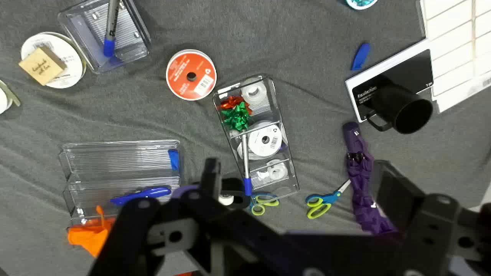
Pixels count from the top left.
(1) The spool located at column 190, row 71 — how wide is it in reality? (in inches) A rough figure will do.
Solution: around 4 inches
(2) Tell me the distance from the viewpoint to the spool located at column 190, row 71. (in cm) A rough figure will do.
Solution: around 56 centimetres
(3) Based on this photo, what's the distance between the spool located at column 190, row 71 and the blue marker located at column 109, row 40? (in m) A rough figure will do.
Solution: around 0.15 metres
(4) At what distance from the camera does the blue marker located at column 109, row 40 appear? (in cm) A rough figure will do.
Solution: around 50 centimetres
